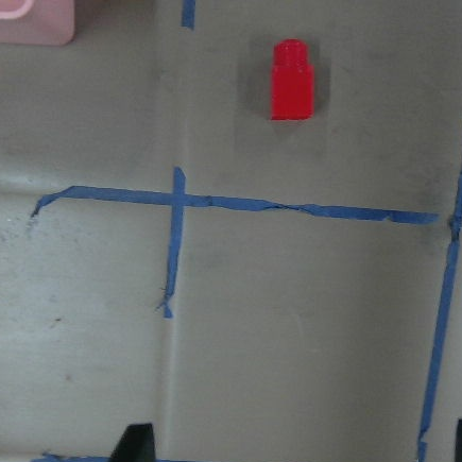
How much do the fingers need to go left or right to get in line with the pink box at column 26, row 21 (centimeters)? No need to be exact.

16 centimeters left.

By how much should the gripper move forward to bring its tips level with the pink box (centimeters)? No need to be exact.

16 centimeters.

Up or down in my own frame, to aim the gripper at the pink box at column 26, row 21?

Up.

